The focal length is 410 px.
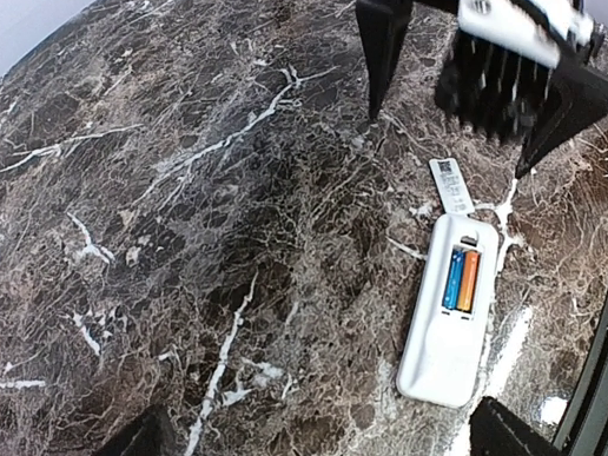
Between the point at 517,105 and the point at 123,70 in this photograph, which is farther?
the point at 123,70

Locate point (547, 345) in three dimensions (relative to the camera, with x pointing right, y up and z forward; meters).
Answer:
(0.173, -0.086, 0.245)

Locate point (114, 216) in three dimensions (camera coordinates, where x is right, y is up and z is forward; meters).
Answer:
(-0.154, 0.009, 0.306)

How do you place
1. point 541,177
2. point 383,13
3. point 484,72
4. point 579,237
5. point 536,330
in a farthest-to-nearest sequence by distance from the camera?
point 541,177
point 579,237
point 536,330
point 383,13
point 484,72

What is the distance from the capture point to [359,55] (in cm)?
37.9

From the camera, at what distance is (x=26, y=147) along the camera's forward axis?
347 millimetres

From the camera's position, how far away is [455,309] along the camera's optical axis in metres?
0.245

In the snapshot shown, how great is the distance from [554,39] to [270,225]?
229 mm

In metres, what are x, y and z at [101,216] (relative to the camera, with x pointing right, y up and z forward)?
(-0.167, 0.009, 0.306)

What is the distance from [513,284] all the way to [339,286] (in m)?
0.128

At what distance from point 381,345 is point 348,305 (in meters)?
0.035

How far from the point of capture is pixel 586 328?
0.247 meters

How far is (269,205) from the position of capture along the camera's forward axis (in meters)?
0.305

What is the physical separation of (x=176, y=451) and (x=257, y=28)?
40.7 centimetres

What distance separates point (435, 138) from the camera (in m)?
0.328

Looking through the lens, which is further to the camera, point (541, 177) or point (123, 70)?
point (123, 70)

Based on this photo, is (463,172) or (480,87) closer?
(480,87)

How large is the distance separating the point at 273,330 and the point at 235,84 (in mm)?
235

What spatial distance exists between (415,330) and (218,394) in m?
0.132

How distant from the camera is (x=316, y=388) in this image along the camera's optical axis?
0.801 feet

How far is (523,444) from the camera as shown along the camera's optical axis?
0.066 meters

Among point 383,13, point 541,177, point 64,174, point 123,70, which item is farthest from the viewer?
point 123,70

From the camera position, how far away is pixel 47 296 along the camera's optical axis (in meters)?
0.276
